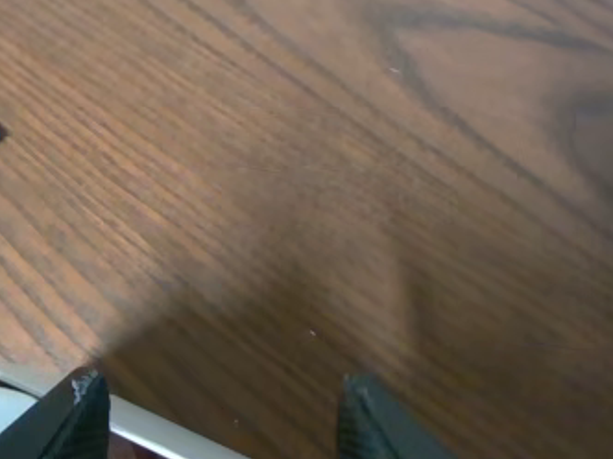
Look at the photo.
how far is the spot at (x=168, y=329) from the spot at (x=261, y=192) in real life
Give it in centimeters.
7.0 cm.
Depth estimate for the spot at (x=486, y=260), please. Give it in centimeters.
25.5 cm.
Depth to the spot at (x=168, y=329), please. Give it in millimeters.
243 mm.
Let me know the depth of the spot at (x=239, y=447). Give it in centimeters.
23.1 cm.
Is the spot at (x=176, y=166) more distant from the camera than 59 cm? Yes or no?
No.
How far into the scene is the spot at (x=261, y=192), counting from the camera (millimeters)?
262 mm.
